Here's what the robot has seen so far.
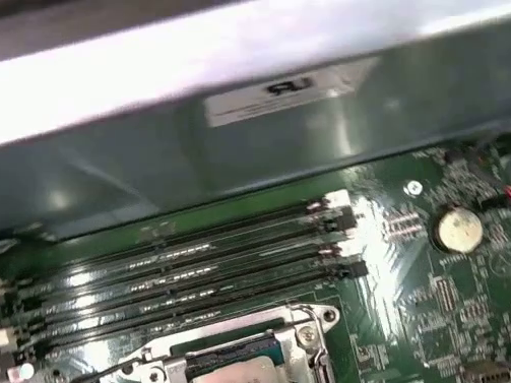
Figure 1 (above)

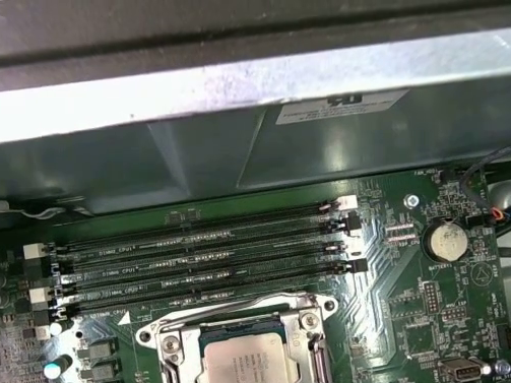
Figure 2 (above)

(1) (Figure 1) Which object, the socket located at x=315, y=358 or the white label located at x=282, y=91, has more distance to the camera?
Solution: The socket
